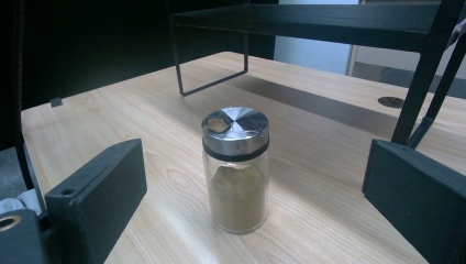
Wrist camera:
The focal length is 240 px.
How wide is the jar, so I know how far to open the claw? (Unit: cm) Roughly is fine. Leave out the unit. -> 7
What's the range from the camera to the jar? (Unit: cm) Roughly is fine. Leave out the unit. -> 24
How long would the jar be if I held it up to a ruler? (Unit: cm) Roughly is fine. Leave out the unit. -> 14
